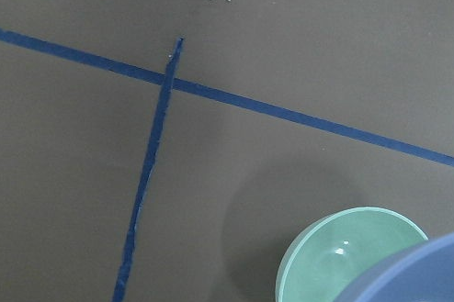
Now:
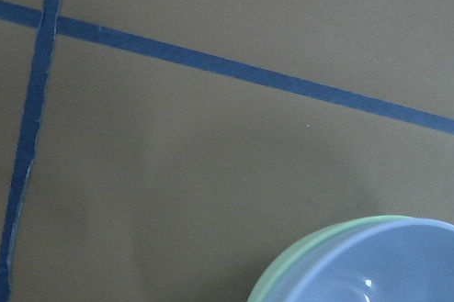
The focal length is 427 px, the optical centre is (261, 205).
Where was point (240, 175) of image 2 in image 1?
[278, 180]
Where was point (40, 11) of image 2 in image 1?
[164, 75]
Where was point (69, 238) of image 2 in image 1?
[172, 215]
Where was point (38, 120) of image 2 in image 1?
[158, 141]
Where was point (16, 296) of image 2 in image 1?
[138, 250]
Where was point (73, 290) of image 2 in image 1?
[173, 248]
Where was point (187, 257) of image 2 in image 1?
[243, 231]
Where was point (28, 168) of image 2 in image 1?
[150, 170]
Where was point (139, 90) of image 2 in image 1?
[218, 124]
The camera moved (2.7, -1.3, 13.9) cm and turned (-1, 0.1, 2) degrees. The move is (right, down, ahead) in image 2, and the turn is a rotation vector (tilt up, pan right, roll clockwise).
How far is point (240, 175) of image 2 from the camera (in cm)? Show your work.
In image 1: (278, 180)
Lens distortion: small
Corrected for the turn = (278, 180) rotated by (1, -0.1, -2) degrees = (276, 172)
Disparity in x = 276 − 240 = 36 px
Pixels from centre = 276 − 261 = 15 px
Depth = (focal length × move right − pixels from centre × move ahead) ÷ disparity = (427 × 2.7 − 15 × 13.9) ÷ 36 = (1152.9 − 208.5) ÷ 36 = 944.4 ÷ 36 = 26.2 cm
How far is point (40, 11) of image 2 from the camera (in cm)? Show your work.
In image 1: (164, 75)
Lens distortion: small
Corrected for the turn = (164, 75) rotated by (1, -0.1, -2) degrees = (158, 70)
Disparity in x = 158 − 40 = 118 px
Pixels from centre = 158 − 261 = -103 px
Depth = (focal length × move right − pixels from centre × move ahead) ÷ disparity = (427 × 2.7 − (-103) × 13.9) ÷ 118 = (1152.9 − (-1431.7)) ÷ 118 = 2584.6 ÷ 118 = 21.9 cm
